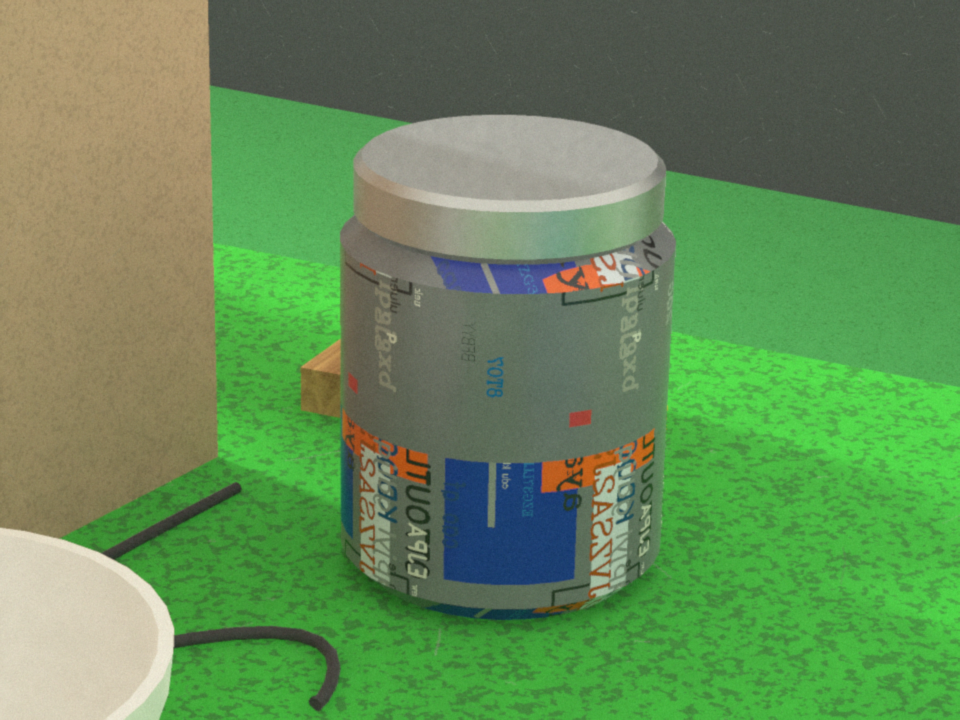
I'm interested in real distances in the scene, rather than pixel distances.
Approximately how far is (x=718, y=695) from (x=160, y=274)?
18.4cm

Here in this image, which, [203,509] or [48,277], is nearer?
[48,277]

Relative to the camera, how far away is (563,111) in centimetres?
402.1

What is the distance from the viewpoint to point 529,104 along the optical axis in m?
4.051

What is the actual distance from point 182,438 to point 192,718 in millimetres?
130

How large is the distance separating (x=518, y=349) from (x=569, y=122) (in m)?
0.077

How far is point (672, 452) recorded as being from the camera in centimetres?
66.4

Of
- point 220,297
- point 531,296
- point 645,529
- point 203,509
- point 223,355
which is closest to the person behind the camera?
point 531,296

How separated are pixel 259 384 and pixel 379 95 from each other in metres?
3.532

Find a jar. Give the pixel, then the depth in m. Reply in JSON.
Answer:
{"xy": [504, 363], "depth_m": 0.540}

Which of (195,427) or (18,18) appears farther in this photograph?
(195,427)

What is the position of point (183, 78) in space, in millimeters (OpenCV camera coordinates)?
(-75, -71, 608)

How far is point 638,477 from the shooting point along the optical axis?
0.568m

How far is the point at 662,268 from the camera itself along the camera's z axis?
555 millimetres

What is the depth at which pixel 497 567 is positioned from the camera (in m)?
0.559

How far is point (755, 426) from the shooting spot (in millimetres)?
682

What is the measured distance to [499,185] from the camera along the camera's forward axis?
542mm

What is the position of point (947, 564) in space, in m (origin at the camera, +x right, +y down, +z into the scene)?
(0.117, 0.051, 0.603)
